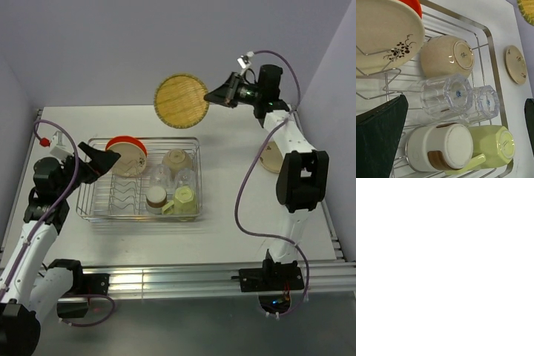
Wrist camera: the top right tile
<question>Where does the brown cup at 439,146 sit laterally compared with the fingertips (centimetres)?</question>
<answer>Left 4.2 centimetres</answer>
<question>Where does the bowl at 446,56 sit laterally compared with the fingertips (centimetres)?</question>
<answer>Left 4.5 centimetres</answer>
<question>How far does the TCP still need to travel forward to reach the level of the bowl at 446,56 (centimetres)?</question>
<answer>19.0 centimetres</answer>
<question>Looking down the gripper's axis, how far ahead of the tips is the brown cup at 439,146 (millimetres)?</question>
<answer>28 millimetres</answer>
